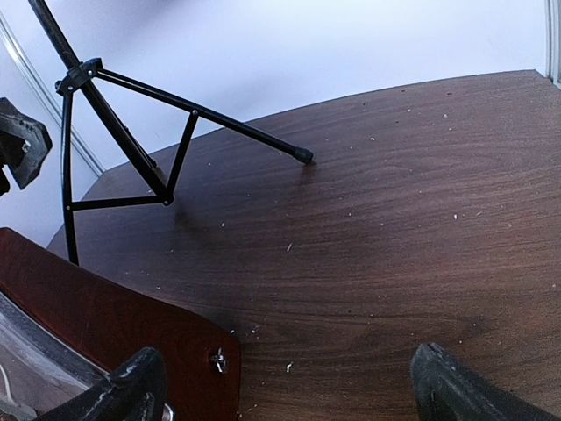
What's the camera depth reading for the spot at (143, 314)? 15.9 cm.
Which one is closer up, the spot at (326, 277) or the spot at (497, 79)? The spot at (326, 277).
If I'm looking through this camera, how far away is the spot at (211, 119)? 34.6 cm.
I'd like the distance from the camera to the spot at (477, 281). 19.4 cm.
